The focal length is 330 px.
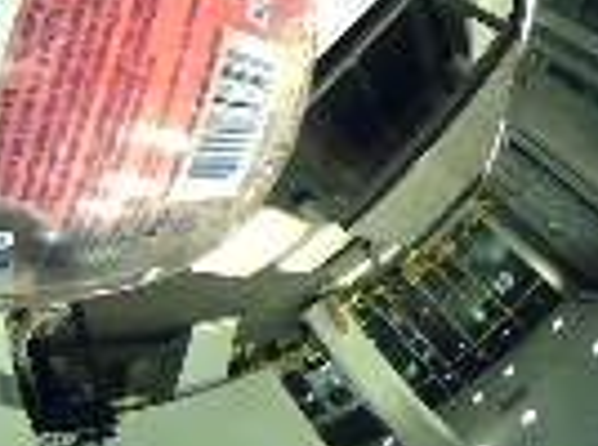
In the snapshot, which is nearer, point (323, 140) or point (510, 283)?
point (323, 140)

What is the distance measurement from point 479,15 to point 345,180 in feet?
4.63

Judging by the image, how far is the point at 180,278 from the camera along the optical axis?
2.45 m

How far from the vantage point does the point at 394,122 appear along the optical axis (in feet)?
7.11

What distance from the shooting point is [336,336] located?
599.5cm

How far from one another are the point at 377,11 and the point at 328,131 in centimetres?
67.0

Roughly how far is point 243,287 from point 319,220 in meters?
1.28

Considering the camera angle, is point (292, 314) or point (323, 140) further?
point (292, 314)

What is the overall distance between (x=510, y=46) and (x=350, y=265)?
12.316ft

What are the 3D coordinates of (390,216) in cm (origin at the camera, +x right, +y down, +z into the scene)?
(37.1, -1.2, 147.4)

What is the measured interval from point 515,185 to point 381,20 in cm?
489.0

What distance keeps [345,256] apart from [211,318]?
1.64m

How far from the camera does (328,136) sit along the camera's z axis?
179.1cm

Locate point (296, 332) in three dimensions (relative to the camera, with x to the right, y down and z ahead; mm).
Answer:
(-2, 2066, 6865)

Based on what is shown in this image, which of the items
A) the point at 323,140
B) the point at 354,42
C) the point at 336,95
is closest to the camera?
the point at 354,42

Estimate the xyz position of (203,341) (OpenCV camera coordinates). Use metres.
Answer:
(-1.026, 1.442, 4.152)

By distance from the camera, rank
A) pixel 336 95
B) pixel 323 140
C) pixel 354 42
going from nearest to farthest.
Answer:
pixel 354 42
pixel 336 95
pixel 323 140

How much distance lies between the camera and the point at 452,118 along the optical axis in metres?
1.18

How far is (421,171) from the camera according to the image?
1312mm

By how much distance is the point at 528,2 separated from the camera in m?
0.83

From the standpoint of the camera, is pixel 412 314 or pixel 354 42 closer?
pixel 354 42

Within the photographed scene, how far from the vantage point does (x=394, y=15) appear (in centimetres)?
129.0

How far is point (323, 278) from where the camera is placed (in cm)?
462.0
